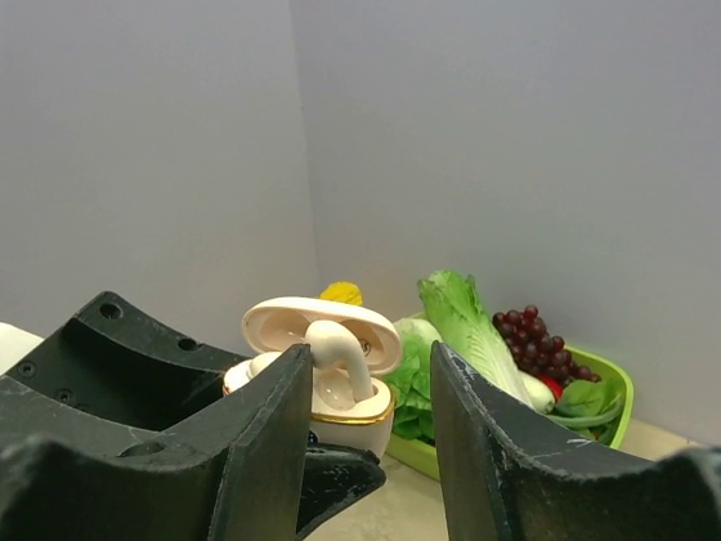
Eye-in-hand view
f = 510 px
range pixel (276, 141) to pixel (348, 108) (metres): 0.136
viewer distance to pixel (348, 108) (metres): 0.835
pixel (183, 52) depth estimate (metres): 0.711
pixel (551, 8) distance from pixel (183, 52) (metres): 0.480
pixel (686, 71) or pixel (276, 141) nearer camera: pixel (686, 71)
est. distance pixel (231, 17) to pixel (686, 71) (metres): 0.599
